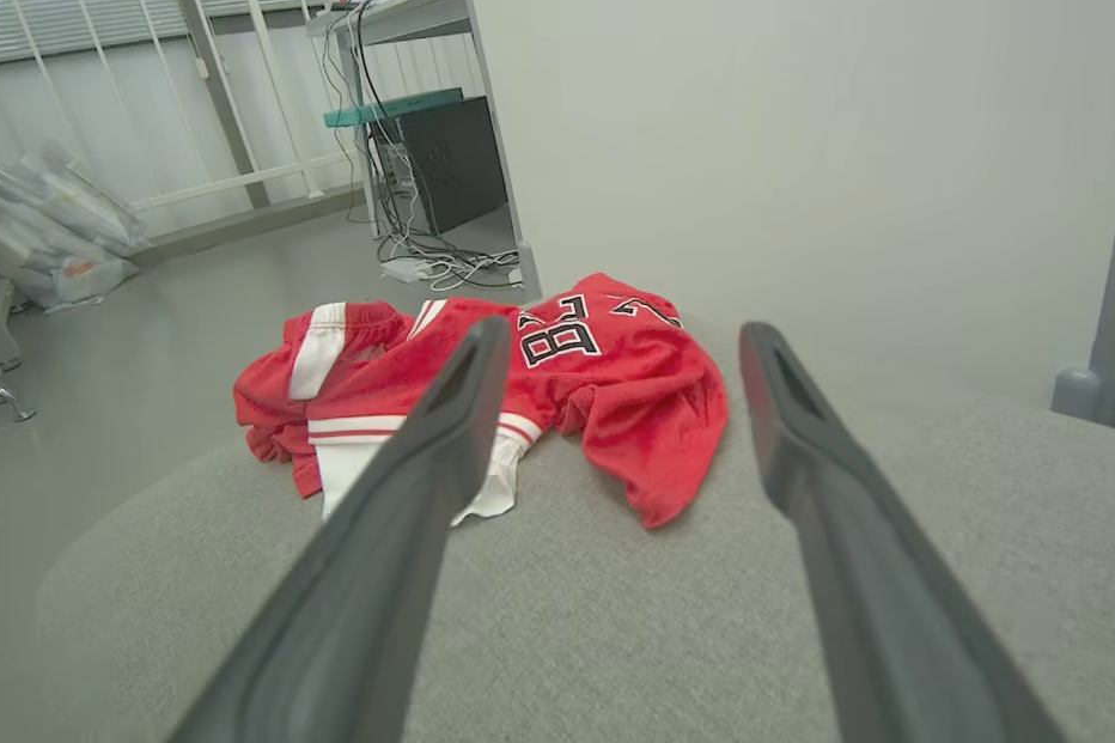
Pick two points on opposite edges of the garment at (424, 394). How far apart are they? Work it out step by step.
Real size: about 32.0 cm
Edges: (235, 389), (726, 404)
Apparent size = sqrt((726 - 235)^2 + (404 - 389)^2) = 491 px
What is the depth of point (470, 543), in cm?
30.5
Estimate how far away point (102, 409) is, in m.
1.472
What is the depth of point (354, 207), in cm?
289.7
